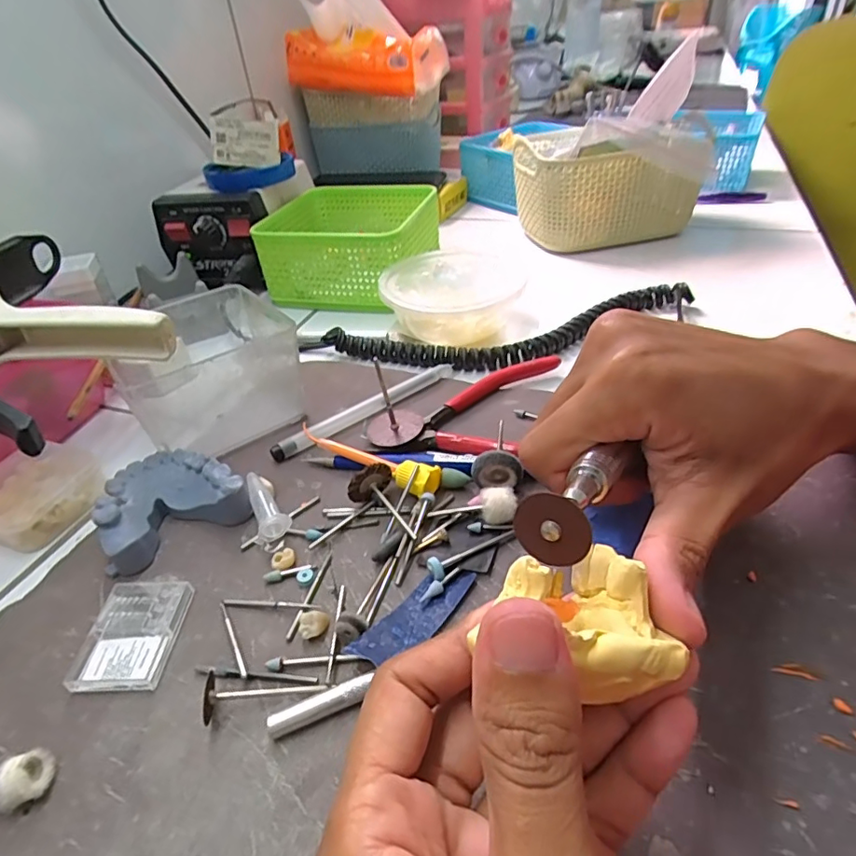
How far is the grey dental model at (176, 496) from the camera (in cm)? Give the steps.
Edge pixels: (100, 544), (241, 476)
Real size ≈ 7.8 cm
Size in the image = √((241 - 100)² + (544 - 476)²) = 157 px
Focal length ≈ 540 px
Depth = focal length · real size / size in the image = 540 · 7.8 / 157 = 26.8 cm
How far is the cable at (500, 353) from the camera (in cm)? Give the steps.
Edge pixels: (298, 350), (694, 300)
Real size ≈ 27.7 cm
Size in the image = √((694 - 298)² + (350 - 300)²) = 399 px
Depth = focal length · real size / size in the image = 540 · 27.7 / 399 = 37.5 cm
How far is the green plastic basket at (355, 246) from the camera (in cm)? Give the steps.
Edge pixels: (251, 238), (438, 238)
Real size ≈ 16.5 cm
Size in the image = 438 - 251 = 187 px
Depth = focal length · real size / size in the image = 540 · 16.5 / 187 = 47.6 cm
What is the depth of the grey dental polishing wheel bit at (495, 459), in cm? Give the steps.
Edge pixels: (499, 421), (499, 487)
Real size ≈ 3.3 cm
Size in the image = 487 - 421 = 66 px
Depth = focal length · real size / size in the image = 540 · 3.3 / 66 = 27.0 cm
